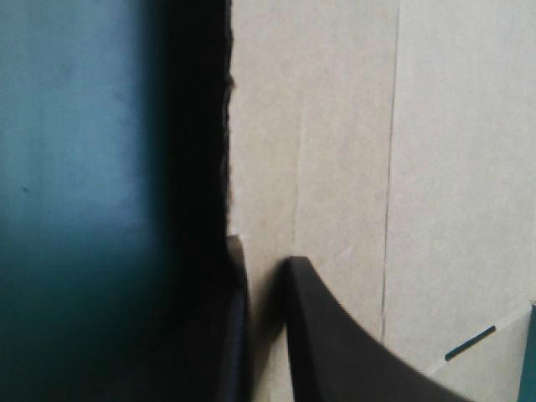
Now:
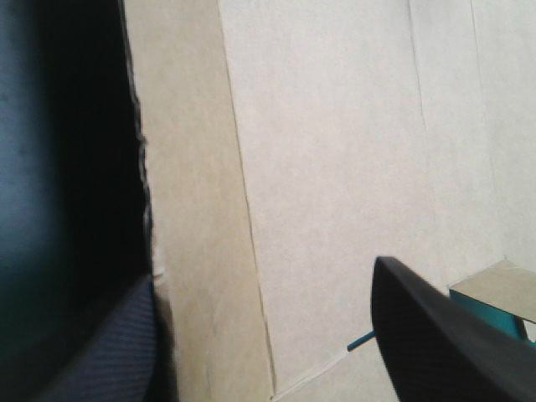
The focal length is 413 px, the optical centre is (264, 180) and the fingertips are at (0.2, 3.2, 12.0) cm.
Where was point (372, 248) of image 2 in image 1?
[481, 251]
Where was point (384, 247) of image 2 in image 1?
[491, 251]
